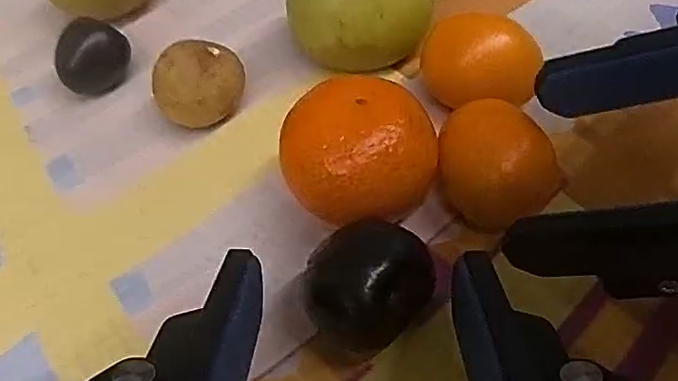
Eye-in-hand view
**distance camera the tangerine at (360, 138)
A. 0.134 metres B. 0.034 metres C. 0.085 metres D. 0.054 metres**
A. 0.134 metres

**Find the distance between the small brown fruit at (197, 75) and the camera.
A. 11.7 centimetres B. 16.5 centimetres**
B. 16.5 centimetres

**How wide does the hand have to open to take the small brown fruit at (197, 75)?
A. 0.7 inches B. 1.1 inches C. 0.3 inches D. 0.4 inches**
B. 1.1 inches

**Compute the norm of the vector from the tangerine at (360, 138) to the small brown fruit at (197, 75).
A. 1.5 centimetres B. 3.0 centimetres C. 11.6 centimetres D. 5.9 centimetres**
D. 5.9 centimetres

